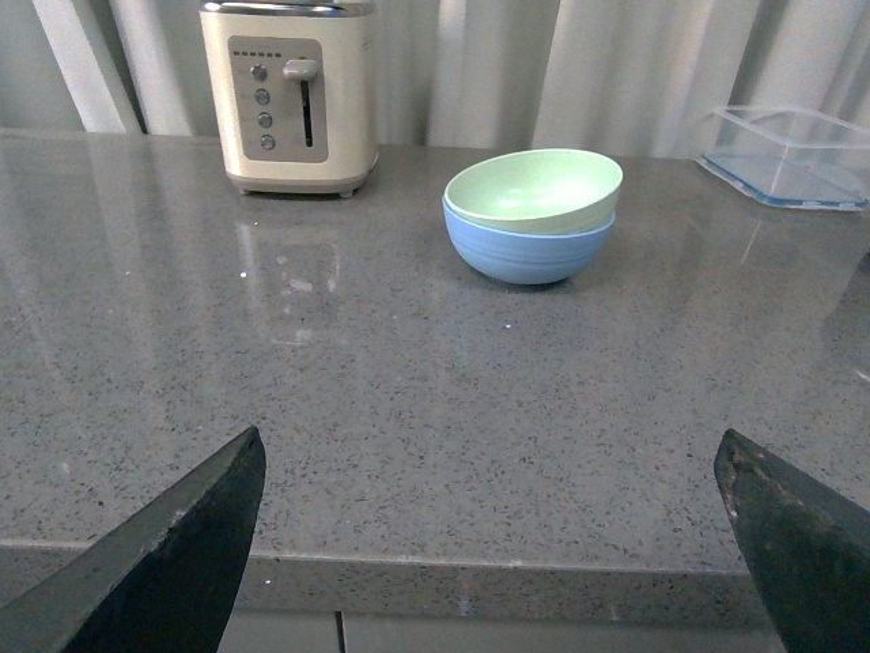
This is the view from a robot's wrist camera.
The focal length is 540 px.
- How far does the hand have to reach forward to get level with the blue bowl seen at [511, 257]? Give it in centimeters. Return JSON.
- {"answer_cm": 28.9}
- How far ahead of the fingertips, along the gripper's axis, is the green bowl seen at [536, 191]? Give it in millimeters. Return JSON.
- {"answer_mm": 398}
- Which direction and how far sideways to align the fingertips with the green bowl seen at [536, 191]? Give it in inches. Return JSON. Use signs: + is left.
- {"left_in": -3.2}
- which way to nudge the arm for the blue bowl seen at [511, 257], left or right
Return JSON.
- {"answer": "right"}
